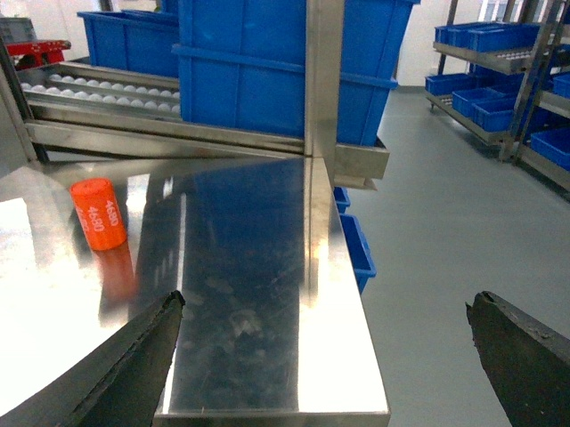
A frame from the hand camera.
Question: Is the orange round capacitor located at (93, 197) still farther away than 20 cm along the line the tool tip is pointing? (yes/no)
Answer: Yes

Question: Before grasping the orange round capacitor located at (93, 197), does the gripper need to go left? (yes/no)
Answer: Yes

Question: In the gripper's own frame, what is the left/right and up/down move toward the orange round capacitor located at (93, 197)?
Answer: Left: 24.9 cm, down: 11.6 cm

